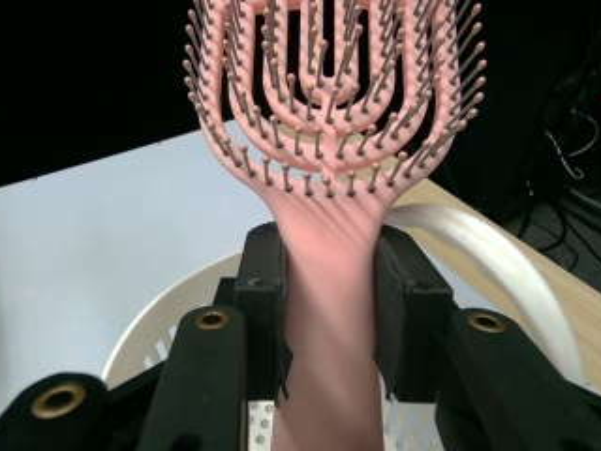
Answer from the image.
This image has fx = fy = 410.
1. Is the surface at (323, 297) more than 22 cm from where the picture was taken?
No
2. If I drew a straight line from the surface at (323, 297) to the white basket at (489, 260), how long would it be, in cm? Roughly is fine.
4
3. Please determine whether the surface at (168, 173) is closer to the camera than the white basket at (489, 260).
No
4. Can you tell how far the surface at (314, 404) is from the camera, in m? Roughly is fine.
0.09
